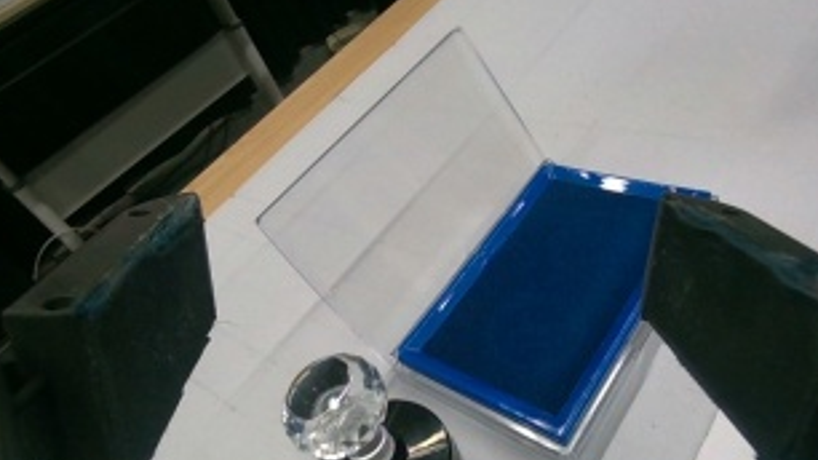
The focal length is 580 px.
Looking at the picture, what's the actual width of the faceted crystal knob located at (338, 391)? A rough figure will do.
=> approximately 31 mm
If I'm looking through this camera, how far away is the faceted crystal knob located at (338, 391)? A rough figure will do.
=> approximately 177 mm
